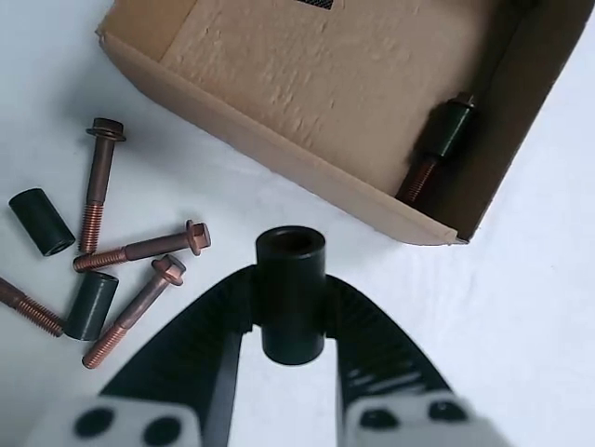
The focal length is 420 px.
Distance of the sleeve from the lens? roughly 118 millimeters
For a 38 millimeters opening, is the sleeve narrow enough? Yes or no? yes
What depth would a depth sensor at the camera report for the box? roughly 215 millimeters
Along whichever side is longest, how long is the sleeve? roughly 44 millimeters
